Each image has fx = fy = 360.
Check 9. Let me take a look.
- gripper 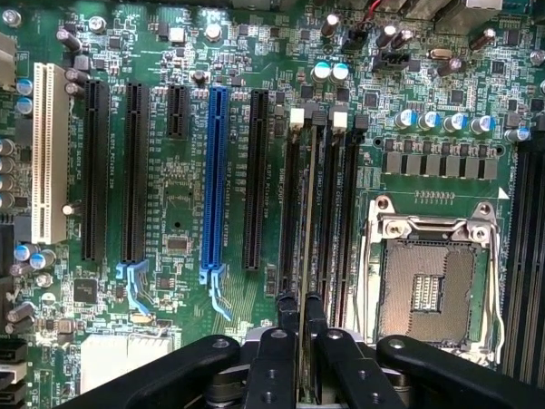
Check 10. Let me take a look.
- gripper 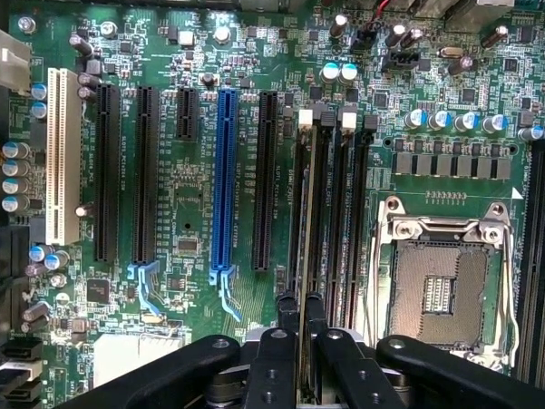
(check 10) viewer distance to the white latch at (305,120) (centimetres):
16.8
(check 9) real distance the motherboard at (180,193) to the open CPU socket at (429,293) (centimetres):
14.3
